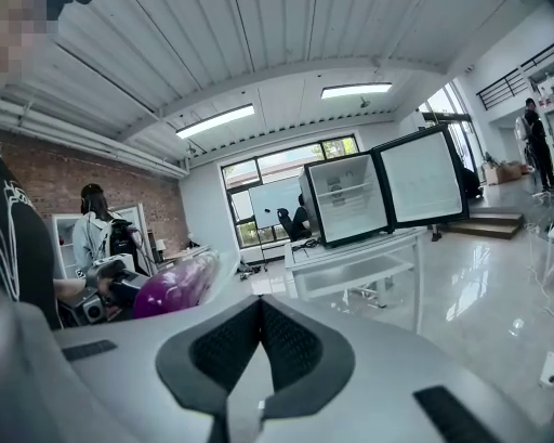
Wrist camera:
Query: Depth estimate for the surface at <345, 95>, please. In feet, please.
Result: 8.6 feet
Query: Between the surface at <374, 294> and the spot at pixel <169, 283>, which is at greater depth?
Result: the surface at <374, 294>
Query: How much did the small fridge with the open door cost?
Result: The photo doesn't show what the fridge cost, so I can't tell.
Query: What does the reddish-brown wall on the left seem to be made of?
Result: Brick
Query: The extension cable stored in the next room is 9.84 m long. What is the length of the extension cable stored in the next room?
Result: The extension cable is 9.84 m long.
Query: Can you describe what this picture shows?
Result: A wide-angle view past a gripper's dark jaws shows a bright room with a white ceiling, a small open fridge on a white table, a shiny purple object at the left, and a few people around.
